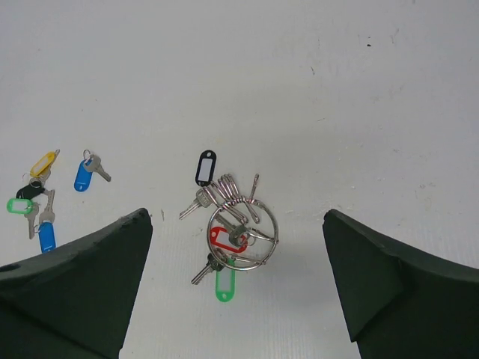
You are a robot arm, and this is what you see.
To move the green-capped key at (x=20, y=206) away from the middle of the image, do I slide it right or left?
left
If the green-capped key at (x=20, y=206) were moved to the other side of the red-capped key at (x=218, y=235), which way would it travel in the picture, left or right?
right
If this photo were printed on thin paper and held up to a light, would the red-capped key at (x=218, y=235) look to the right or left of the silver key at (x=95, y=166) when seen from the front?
right
